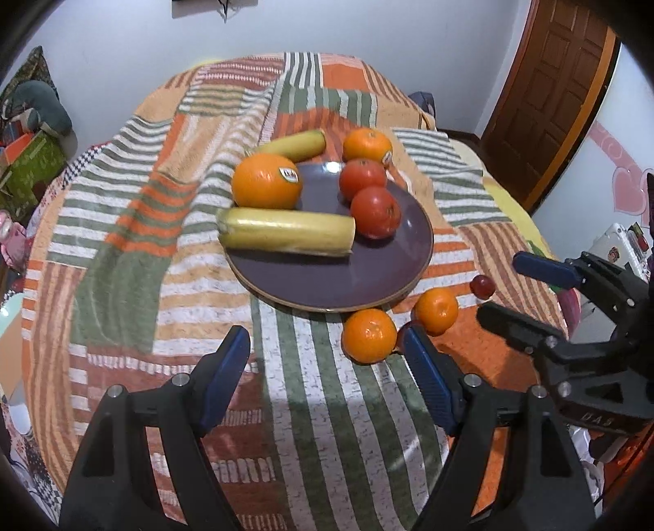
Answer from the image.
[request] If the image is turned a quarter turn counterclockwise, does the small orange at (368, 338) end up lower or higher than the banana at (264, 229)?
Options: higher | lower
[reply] higher
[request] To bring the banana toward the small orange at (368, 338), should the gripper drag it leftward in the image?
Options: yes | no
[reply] no
